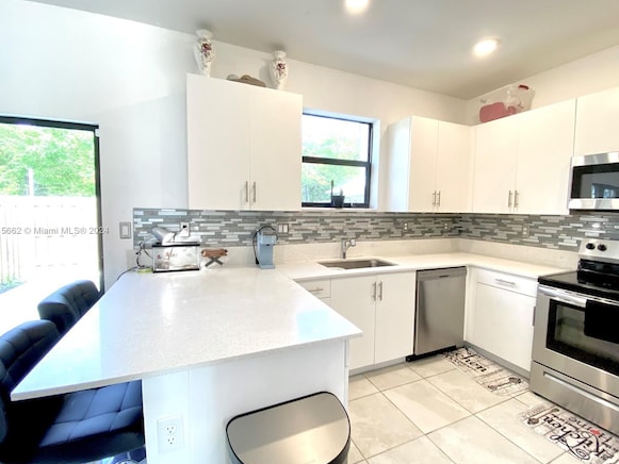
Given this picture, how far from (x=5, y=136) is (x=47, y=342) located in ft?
4.92

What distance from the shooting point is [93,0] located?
5.98 feet

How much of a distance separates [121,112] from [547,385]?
3.69m

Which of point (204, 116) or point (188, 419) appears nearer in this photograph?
point (188, 419)

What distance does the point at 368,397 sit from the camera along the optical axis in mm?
2137

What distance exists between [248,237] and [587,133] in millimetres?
2776

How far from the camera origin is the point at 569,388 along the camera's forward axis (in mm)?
1949

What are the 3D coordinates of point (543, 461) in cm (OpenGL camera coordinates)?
(132, -129, -158)

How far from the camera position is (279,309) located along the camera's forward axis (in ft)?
4.66

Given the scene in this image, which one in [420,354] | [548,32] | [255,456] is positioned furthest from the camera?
[420,354]

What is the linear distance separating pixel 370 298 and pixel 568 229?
1.89m

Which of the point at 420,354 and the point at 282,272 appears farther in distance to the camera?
the point at 420,354

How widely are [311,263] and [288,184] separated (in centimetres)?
77

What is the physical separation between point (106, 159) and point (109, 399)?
1591mm

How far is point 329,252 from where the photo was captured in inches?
111

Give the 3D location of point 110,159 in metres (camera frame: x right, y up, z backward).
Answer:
(-1.44, 0.53, -2.07)

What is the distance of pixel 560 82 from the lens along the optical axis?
99.5 inches

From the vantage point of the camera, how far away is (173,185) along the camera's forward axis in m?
2.23

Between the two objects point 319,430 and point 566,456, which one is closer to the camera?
point 319,430

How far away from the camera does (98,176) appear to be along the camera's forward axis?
2090 millimetres

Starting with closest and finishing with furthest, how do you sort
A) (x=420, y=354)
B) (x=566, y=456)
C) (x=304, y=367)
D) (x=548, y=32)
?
1. (x=304, y=367)
2. (x=566, y=456)
3. (x=548, y=32)
4. (x=420, y=354)

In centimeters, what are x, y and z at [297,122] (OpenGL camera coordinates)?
(-9, 86, -223)

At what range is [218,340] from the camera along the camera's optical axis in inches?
43.2
